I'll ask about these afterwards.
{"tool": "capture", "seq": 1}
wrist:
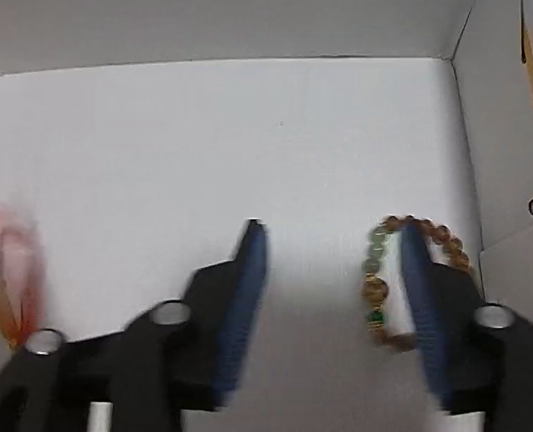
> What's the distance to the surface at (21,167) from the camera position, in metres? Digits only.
0.238
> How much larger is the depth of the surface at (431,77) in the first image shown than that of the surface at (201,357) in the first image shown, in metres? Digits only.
0.139
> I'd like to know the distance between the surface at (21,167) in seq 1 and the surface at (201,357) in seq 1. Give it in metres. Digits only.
0.218
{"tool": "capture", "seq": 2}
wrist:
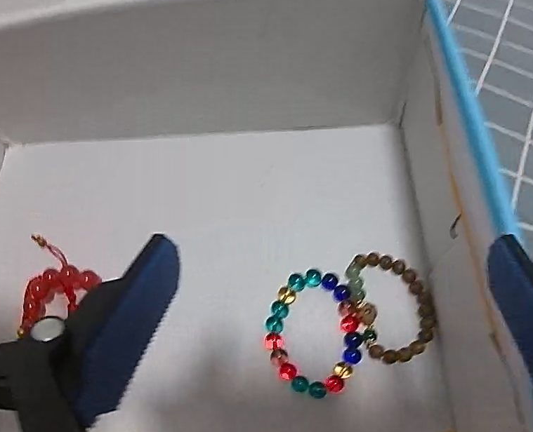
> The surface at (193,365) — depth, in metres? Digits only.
0.240
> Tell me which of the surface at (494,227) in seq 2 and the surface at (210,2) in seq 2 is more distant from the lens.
surface at (210,2) in seq 2
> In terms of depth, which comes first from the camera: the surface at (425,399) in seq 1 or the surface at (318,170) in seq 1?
surface at (425,399) in seq 1
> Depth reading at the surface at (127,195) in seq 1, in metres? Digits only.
0.223
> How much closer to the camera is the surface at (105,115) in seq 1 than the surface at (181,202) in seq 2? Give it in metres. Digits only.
0.047
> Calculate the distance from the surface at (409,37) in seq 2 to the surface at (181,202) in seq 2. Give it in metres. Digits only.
0.177
